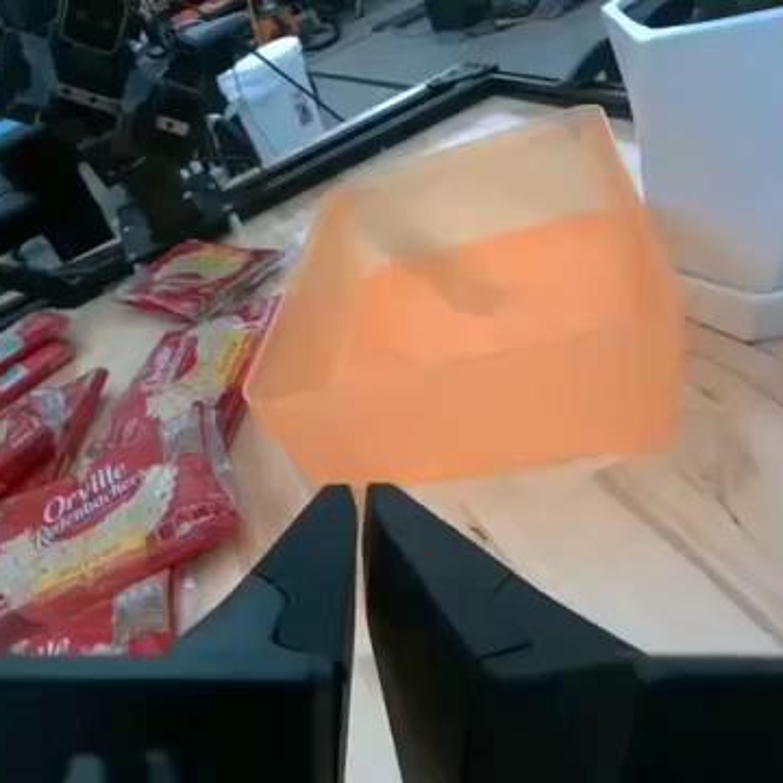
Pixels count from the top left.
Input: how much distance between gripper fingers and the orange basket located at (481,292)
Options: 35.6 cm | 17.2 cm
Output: 35.6 cm
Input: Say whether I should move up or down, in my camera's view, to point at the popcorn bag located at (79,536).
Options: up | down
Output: down
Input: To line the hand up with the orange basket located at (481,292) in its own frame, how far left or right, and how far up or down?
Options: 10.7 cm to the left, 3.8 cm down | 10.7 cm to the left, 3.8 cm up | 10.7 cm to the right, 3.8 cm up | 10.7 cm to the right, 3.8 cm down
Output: 10.7 cm to the right, 3.8 cm down
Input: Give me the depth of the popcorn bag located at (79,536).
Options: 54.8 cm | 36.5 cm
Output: 36.5 cm
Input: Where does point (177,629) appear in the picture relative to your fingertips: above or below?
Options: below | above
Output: below
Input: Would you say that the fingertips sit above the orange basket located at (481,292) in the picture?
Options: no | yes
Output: no
